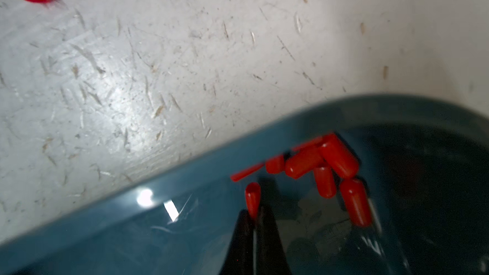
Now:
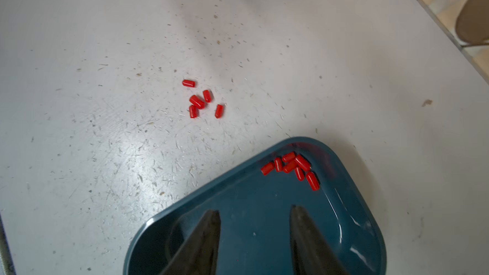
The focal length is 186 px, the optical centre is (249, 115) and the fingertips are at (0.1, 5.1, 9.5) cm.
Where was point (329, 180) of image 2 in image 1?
[398, 205]
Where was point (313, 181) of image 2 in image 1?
[359, 205]
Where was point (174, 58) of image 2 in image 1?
out of view
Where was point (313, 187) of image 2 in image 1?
[355, 220]
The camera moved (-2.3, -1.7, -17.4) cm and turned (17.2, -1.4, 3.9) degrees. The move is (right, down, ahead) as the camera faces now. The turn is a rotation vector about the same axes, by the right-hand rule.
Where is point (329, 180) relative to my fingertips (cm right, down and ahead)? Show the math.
In image 1: (398, 205)
Lens distortion: small
Without the rotation = (398, 205) rotated by (-17.2, 1.4, -3.9) degrees = (450, 277)
Shift in x = 450 − 329 = 121 px
Pixels from centre = 450 − 249 = 201 px
Depth = (focal length × move right − pixels from centre × move ahead) / shift = (186 × (-2.3) − 201 × (-17.4)) / 121 = (-427.8 − (-3497.4)) / 121 = 3069.6 / 121 = 25.4 cm
Right of the camera ≈ 10.9 cm
Down from the camera ≈ 8.3 cm
From the fingertips = (right, down, depth) − fingertips = (10.9, 8.3, 25.4) − (0.1, 5.1, 9.5) = (10.8, 3.2, 15.9) cm
Between the fingers? no
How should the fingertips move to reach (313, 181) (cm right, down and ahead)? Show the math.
In image 1: (359, 205)
Lens distortion: small
Without the rotation = (359, 205) rotated by (-17.2, 1.4, -3.9) degrees = (401, 280)
Shift in y = 280 − 181 = 99 px
Pixels from centre = 280 − 115 = 165 px
Depth = (focal length × move down − pixels from centre × move ahead) / shift = (186 × (-1.7) − 165 × (-17.4)) / 99 = (-316.2 − (-2871)) / 99 = 2554.8 / 99 = 25.8 cm
Right of the camera ≈ 8.9 cm
Down from the camera ≈ 8.6 cm
From the fingertips = (right, down, depth) − fingertips = (8.9, 8.6, 25.8) − (0.1, 5.1, 9.5) = (8.8, 3.5, 16.3) cm
Between the fingers? no
